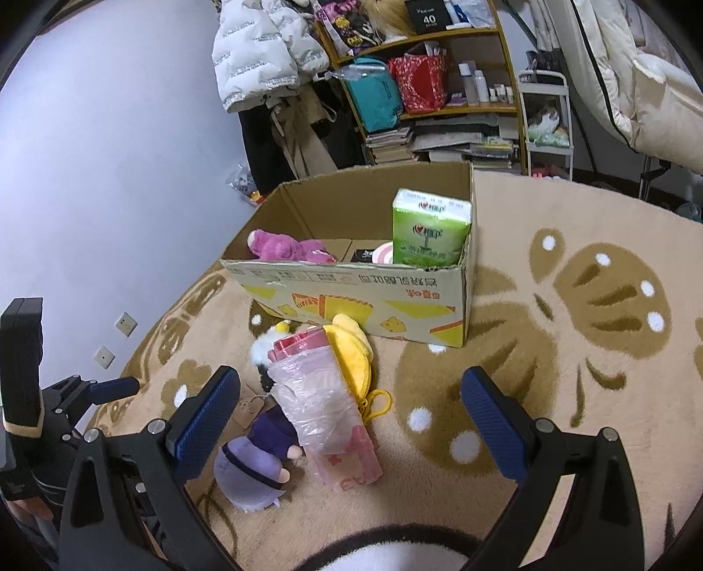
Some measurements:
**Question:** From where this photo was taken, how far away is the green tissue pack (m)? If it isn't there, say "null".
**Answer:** 0.172

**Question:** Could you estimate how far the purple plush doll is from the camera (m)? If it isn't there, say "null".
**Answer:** 0.179

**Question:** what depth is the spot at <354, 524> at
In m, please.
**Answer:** 0.157

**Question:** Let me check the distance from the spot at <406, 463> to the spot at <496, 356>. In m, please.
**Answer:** 0.119

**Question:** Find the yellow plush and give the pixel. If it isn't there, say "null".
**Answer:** <353, 351>

